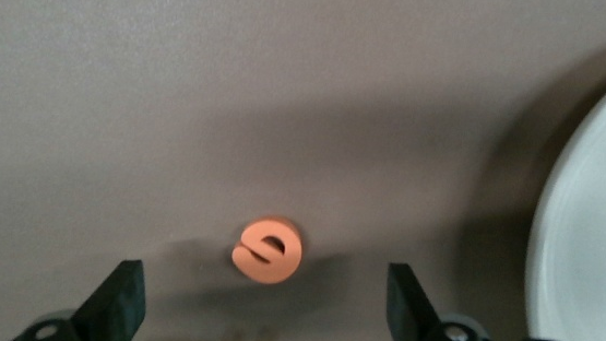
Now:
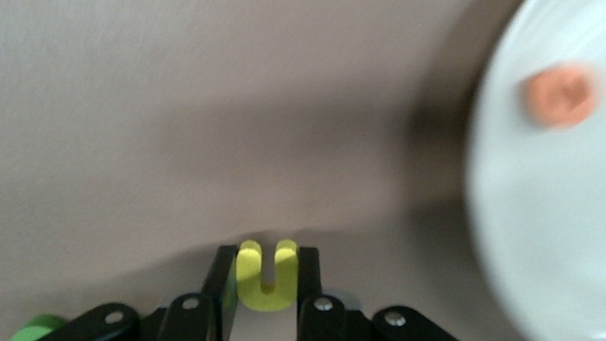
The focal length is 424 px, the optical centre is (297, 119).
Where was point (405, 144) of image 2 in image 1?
[456, 239]
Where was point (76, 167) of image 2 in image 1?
[134, 244]
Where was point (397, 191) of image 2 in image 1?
[446, 285]
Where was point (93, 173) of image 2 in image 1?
[149, 250]
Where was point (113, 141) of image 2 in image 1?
[168, 221]
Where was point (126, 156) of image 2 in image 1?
[180, 236]
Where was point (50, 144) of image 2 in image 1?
[111, 221]
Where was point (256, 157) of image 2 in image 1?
[304, 244]
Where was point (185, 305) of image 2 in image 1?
on the gripper
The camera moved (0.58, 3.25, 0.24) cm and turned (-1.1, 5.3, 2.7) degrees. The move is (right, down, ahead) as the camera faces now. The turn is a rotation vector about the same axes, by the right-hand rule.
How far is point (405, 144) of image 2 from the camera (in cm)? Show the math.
In image 1: (456, 239)
Lens distortion: small
Corrected for the turn = (456, 239) rotated by (1.1, -5.3, -2.7) degrees = (417, 220)
Shift in y = 220 - 144 = 76 px
Pixels from centre = 220 - 119 = 101 px
Depth = (focal length * move down - pixels from centre * move ahead) / shift = (424 * 3.25 - 101 * 0.24) / 76 = (1378 - 24.24) / 76 = 1353.76 / 76 = 17.8 cm
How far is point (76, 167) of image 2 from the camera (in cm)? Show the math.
In image 1: (134, 244)
Lens distortion: small
Corrected for the turn = (134, 244) rotated by (1.1, -5.3, -2.7) degrees = (95, 249)
Shift in y = 249 - 167 = 82 px
Pixels from centre = 249 - 119 = 130 px
Depth = (focal length * move down - pixels from centre * move ahead) / shift = (424 * 3.25 - 130 * 0.24) / 82 = (1378 - 31.2) / 82 = 1346.8 / 82 = 16.4 cm
